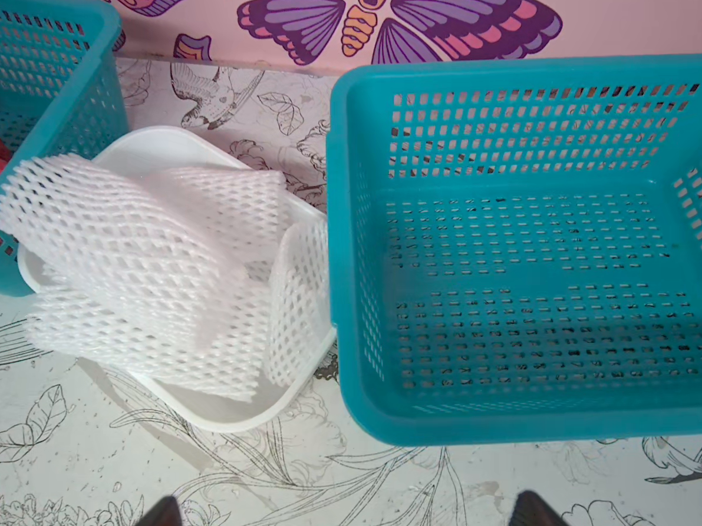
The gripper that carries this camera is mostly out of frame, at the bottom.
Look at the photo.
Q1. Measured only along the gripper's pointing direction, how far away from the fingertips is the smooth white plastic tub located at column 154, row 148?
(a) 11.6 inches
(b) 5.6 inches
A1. a

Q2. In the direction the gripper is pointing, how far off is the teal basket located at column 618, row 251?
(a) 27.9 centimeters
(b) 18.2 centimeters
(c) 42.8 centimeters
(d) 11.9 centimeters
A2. a

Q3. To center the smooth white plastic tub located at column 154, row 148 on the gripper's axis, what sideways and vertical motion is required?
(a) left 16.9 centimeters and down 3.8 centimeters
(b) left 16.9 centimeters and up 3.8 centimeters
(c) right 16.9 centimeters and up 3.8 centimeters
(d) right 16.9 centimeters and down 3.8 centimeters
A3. b

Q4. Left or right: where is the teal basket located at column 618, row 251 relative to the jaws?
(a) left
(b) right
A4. b

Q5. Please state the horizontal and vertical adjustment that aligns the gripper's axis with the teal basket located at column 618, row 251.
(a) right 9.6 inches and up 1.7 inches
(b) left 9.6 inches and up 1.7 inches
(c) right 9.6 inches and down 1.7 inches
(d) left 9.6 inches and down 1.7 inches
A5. c

